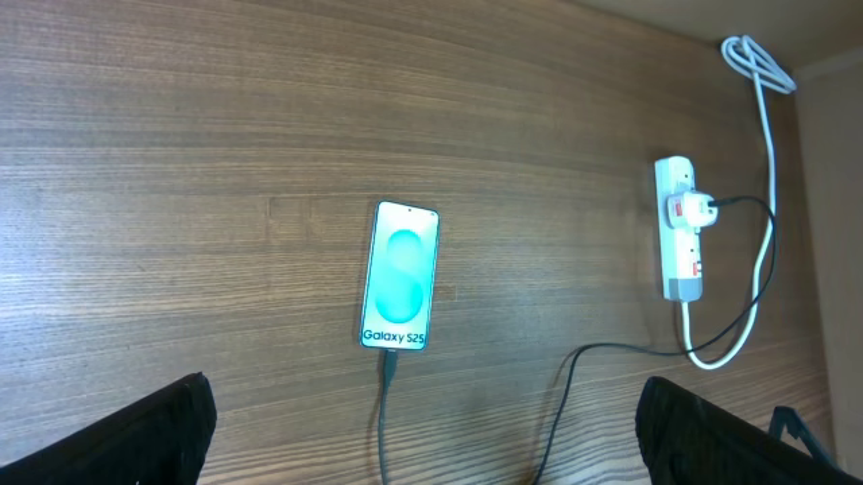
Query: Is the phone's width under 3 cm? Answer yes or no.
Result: No
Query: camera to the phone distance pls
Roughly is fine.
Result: About 44 cm
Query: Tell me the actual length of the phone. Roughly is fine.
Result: About 14 cm
